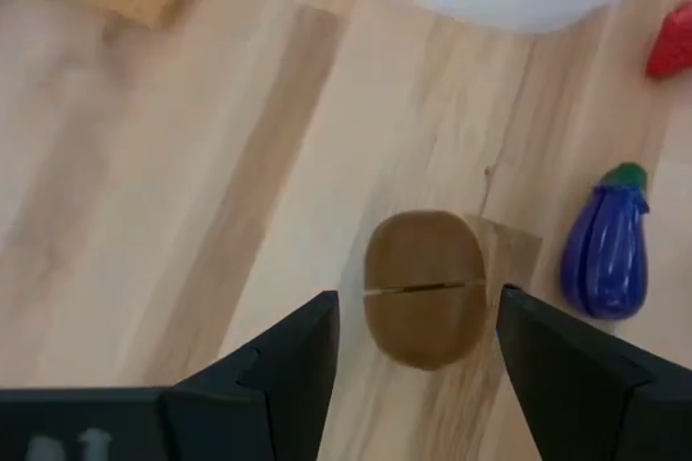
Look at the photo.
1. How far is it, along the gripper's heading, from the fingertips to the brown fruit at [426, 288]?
4.7 cm.
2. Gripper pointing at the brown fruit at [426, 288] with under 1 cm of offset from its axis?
No.
